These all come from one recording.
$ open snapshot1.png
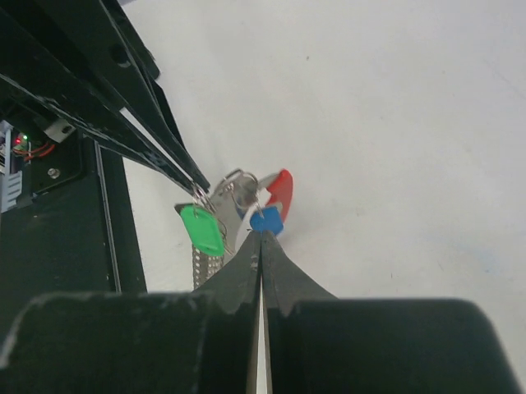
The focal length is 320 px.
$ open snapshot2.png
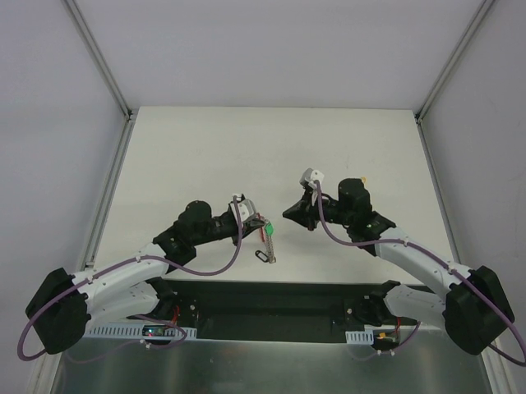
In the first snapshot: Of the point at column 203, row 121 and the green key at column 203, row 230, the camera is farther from the point at column 203, row 121.
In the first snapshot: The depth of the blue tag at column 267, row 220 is 22 cm.
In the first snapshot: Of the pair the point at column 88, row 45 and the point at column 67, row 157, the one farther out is the point at column 67, row 157.
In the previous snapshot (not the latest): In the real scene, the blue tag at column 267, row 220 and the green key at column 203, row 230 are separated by 5 cm, point to point.
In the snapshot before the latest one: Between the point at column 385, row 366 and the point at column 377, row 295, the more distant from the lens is the point at column 377, row 295.
